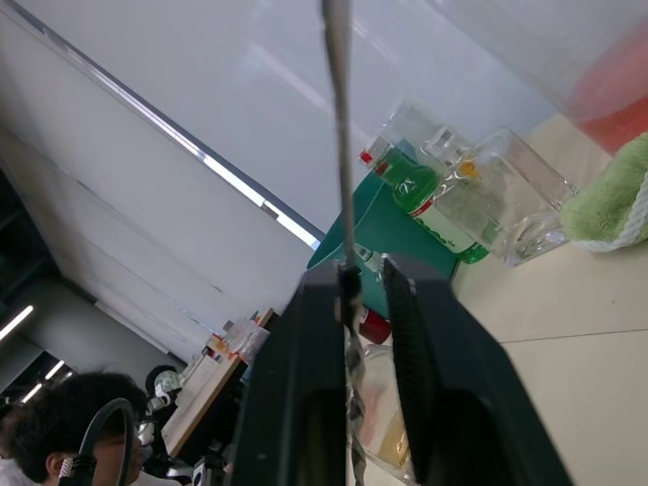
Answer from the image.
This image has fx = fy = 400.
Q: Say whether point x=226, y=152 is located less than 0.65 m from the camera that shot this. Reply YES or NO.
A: NO.
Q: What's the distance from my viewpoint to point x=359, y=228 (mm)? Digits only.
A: 474
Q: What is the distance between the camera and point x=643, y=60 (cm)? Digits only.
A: 28.8
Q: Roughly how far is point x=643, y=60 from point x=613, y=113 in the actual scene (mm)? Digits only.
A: 43
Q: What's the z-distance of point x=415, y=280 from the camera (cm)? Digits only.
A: 7.6
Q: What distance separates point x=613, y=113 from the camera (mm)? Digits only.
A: 320
